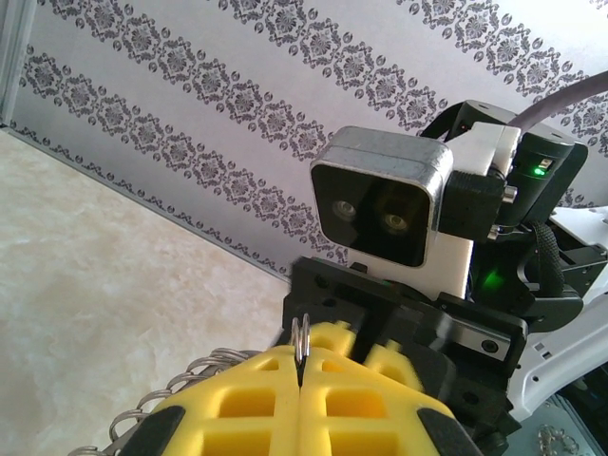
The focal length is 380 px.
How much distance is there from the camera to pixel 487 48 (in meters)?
0.54

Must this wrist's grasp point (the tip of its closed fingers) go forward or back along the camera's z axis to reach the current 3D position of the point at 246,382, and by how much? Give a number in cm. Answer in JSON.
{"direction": "back", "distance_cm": 2.1}

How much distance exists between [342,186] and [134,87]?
585 mm

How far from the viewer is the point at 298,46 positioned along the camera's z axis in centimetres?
55.5

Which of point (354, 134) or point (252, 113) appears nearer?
point (354, 134)

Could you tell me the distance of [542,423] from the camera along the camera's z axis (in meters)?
0.69

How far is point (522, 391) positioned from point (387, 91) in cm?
43.8

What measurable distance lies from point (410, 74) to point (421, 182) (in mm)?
520

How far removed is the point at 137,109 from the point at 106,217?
0.20m

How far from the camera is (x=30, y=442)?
0.28 metres

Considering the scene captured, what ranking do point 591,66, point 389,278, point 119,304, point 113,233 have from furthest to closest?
point 591,66, point 113,233, point 119,304, point 389,278

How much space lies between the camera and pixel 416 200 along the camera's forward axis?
0.386ft

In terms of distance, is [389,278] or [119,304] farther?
[119,304]

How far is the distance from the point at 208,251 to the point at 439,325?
488 mm

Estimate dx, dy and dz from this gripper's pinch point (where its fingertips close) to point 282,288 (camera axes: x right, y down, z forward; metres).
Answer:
(-0.025, 0.060, 0.521)

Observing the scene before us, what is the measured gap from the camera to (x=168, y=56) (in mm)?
573

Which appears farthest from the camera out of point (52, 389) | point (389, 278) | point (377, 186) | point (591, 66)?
point (591, 66)

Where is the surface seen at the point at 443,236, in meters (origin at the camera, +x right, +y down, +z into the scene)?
(0.052, 0.002, 0.133)

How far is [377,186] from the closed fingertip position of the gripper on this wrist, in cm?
6.1

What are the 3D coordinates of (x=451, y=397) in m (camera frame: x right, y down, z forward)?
(0.063, 0.068, 0.152)

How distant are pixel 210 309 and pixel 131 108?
1.195 ft

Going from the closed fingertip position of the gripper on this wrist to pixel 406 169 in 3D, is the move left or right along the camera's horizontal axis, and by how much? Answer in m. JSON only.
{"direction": "right", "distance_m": 0.033}

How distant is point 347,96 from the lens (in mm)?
583

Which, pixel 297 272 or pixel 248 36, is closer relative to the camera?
pixel 297 272

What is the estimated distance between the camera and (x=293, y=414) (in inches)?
2.46

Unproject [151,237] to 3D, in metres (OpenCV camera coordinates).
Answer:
(-0.211, 0.010, 0.538)

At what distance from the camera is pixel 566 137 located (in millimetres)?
191
